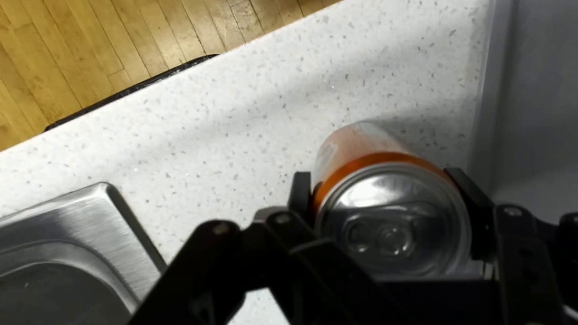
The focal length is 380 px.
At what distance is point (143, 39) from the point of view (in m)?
1.097

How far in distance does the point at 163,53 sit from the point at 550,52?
1.057m

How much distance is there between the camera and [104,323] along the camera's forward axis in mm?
307

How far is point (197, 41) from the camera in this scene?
1085 mm

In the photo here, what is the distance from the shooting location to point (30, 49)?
1138 mm

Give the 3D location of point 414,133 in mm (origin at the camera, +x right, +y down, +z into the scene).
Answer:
(77, -18, 233)

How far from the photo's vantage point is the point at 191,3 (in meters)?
1.052

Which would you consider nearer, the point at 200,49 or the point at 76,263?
the point at 76,263

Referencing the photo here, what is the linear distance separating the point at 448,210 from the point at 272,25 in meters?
1.005

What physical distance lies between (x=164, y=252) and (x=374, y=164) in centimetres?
19.2

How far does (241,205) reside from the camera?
0.258 metres

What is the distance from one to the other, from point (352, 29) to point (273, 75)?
0.175 feet

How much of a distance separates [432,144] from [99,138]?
0.210 meters

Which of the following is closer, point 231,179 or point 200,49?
point 231,179

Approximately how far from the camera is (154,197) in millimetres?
262

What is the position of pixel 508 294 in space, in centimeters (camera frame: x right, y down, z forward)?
(4.5, 2.7, 7.7)

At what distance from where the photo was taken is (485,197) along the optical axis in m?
0.139

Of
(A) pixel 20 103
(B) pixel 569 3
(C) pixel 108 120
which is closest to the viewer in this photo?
(B) pixel 569 3

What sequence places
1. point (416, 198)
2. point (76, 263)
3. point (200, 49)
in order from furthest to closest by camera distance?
point (200, 49)
point (76, 263)
point (416, 198)

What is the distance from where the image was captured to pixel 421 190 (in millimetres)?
134

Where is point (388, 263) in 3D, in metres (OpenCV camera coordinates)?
(0.037, 0.037, 0.140)

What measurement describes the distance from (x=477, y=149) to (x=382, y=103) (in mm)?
60
